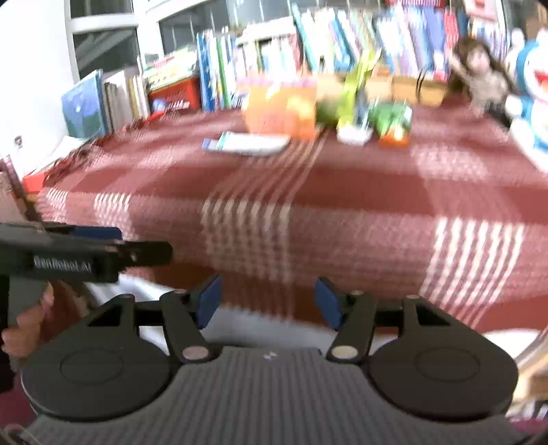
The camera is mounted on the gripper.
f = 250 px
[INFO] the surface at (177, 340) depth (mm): 60
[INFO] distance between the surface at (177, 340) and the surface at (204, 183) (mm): 230
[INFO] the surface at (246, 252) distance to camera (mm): 237
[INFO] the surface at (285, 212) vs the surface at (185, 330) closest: surface at (185, 330)
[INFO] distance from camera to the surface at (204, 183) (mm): 273
